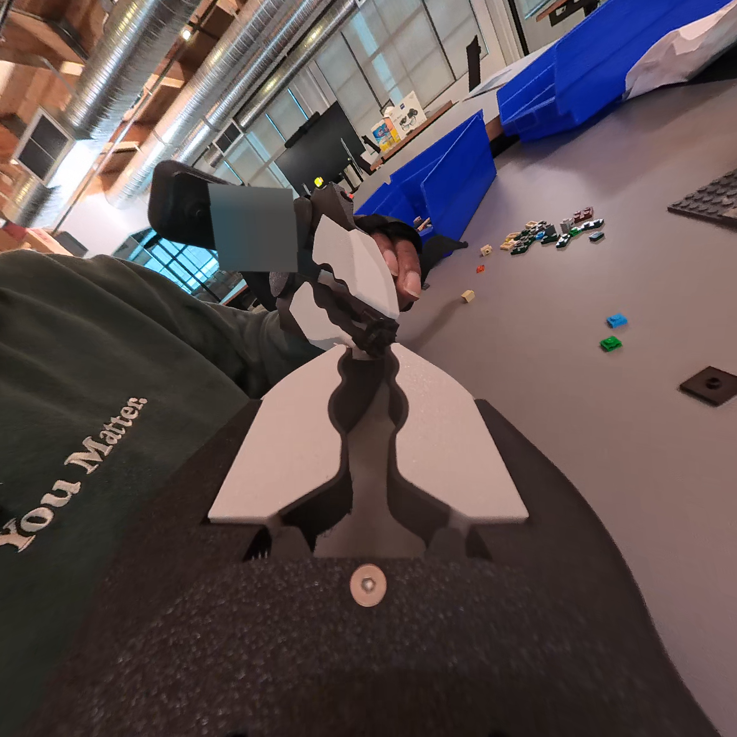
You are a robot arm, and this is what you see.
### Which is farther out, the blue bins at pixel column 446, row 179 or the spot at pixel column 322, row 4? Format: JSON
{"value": "spot at pixel column 322, row 4"}

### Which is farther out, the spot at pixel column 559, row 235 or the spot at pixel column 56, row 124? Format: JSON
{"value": "spot at pixel column 56, row 124"}

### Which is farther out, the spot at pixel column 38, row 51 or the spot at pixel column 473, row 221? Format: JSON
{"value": "spot at pixel column 38, row 51"}

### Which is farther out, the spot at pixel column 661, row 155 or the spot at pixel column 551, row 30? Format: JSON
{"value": "spot at pixel column 551, row 30"}

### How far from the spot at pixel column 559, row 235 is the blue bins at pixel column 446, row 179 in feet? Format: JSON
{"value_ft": 0.6}

